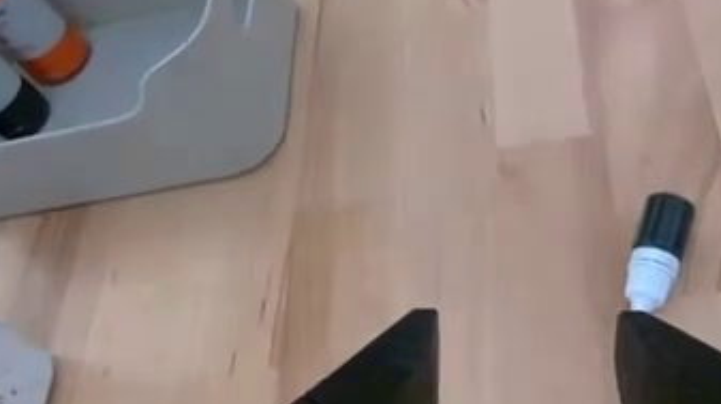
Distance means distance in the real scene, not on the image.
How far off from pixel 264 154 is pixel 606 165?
0.518 ft

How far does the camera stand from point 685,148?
0.269 m

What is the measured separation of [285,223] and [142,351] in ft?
0.264

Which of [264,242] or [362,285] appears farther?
[264,242]

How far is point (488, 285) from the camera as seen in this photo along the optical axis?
26.8cm

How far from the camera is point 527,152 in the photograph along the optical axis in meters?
0.294

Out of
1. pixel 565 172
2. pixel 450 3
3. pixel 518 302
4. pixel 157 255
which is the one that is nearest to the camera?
pixel 518 302

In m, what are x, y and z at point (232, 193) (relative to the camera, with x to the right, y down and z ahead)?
(-0.058, -0.004, 0.338)

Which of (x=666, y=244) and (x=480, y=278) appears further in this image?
(x=480, y=278)

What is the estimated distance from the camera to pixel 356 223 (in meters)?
0.305

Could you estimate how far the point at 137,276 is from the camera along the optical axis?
33.0cm

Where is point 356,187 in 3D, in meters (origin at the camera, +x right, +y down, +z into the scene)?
(-0.001, -0.006, 0.315)

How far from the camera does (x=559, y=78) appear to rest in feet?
1.013

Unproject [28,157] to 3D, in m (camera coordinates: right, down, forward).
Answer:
(-0.141, -0.019, 0.324)

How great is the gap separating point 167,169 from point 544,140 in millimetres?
171

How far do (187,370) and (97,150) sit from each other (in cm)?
10.3

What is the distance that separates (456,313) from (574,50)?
0.455ft

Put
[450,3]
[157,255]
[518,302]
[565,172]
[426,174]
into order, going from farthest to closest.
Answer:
1. [450,3]
2. [157,255]
3. [426,174]
4. [565,172]
5. [518,302]

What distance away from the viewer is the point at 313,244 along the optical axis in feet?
1.006

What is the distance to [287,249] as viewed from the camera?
0.310 meters

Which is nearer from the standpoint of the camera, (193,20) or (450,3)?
(450,3)

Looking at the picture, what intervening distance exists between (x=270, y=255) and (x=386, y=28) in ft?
0.439

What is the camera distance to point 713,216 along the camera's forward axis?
25.0 cm
